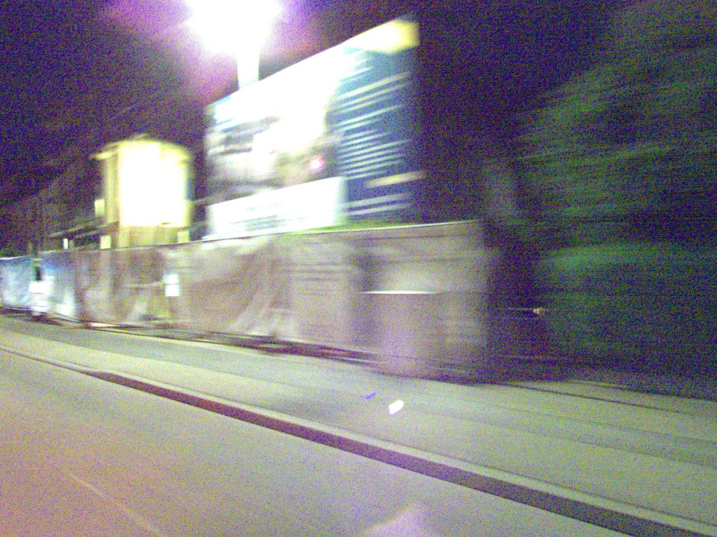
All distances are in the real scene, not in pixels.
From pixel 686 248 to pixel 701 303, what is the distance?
1.85 feet

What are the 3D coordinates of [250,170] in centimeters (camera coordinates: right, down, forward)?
(-212, -187, 959)

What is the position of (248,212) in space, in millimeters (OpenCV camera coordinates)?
(-2163, -1074, 9634)

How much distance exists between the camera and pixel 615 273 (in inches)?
230

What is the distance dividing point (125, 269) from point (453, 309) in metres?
7.92

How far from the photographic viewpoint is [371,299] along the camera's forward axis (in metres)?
7.17

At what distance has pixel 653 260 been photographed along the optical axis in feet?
18.3

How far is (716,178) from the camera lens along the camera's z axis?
5165 mm

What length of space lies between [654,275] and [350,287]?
379 centimetres

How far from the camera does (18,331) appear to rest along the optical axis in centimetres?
1200

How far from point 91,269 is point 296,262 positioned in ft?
21.1

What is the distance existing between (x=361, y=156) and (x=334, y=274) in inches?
75.6

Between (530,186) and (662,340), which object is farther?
(530,186)

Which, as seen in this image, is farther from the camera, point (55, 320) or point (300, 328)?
point (55, 320)

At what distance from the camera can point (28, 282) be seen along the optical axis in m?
16.0

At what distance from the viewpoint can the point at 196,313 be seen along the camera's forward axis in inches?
378

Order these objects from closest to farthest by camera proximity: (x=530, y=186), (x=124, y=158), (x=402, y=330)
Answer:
(x=402, y=330), (x=124, y=158), (x=530, y=186)

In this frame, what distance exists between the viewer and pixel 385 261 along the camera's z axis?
23.2 feet

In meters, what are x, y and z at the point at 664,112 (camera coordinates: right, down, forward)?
(3.25, -1.62, 5.57)

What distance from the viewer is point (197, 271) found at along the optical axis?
9.44 meters

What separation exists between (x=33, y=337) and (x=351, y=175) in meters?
8.35

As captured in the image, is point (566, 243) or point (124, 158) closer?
point (566, 243)

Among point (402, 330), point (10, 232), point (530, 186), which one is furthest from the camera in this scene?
point (10, 232)
